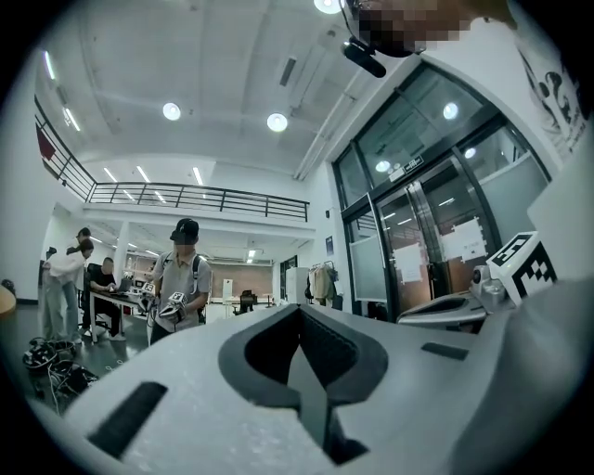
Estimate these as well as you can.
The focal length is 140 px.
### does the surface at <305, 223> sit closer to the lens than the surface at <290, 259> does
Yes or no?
Yes.

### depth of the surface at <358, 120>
Roughly 2.72 m.

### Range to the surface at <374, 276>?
Roughly 2.51 m.

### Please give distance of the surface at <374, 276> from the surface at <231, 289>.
Roughly 7.52 m.

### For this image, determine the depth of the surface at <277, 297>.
Roughly 7.91 m.

